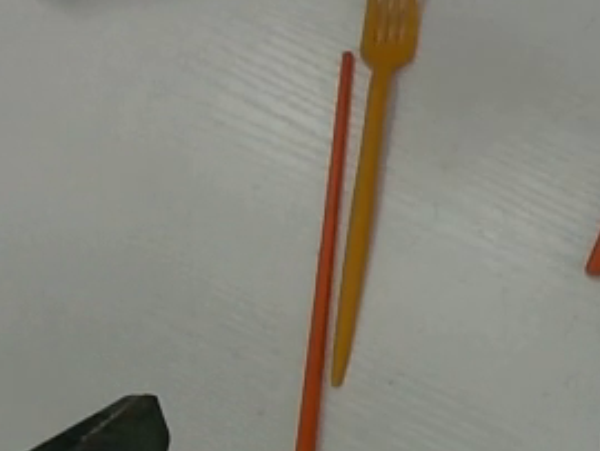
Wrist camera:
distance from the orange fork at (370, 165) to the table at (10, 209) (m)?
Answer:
0.163
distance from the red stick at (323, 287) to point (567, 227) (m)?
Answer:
0.097
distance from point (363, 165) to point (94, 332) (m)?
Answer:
0.132
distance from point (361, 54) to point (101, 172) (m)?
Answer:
0.123
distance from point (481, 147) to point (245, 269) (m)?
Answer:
0.107
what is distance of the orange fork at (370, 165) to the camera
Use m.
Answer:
0.350
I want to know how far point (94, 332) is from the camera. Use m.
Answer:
0.371
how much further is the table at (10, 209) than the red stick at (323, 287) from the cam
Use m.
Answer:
0.053
